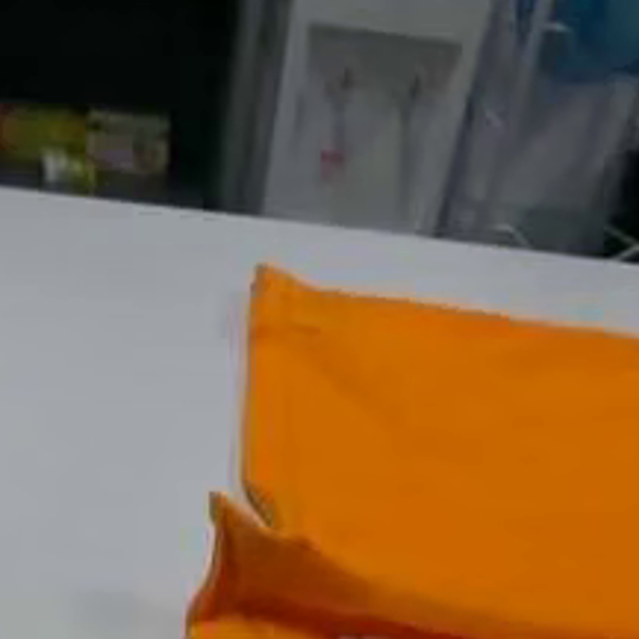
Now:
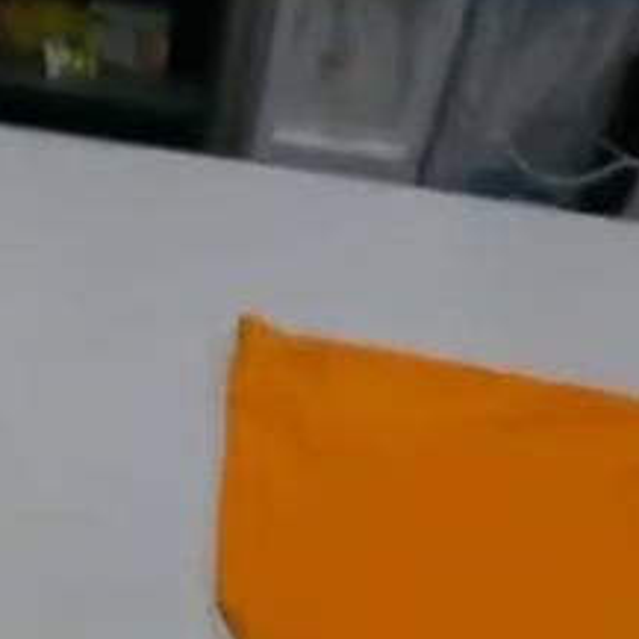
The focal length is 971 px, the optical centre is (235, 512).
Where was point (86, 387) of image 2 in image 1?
[71, 447]
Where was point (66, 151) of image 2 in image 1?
[53, 205]
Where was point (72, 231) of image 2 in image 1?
[58, 281]
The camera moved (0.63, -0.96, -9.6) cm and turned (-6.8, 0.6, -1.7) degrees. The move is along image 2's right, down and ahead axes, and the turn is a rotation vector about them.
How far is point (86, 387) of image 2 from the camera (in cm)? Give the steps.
Same point in image 1: (71, 447)
Lens distortion: small
Without the rotation = (71, 447) rotated by (6.8, -0.6, 1.7) degrees = (62, 324)
Shift in y = 324 - 387 = -63 px
Pixels from centre = 324 - 512 = -188 px
Depth = (focal length * move down - pixels from centre * move ahead) / shift = (971 * (-0.96) - (-188) * (-9.6)) / (-63) = (-932.16 - 1804.8) / (-63) = -2736.96 / (-63) = 43.4 cm
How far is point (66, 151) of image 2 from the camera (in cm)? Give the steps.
Same point in image 1: (53, 205)
Lens distortion: small
Without the rotation = (53, 205) rotated by (6.8, -0.6, 1.7) degrees = (45, 66)
Shift in y = 66 - 151 = -85 px
Pixels from centre = 66 - 512 = -446 px
Depth = (focal length * move down - pixels from centre * move ahead) / shift = (971 * (-0.96) - (-446) * (-9.6)) / (-85) = (-932.16 - 4281.6) / (-85) = -5213.76 / (-85) = 61.3 cm
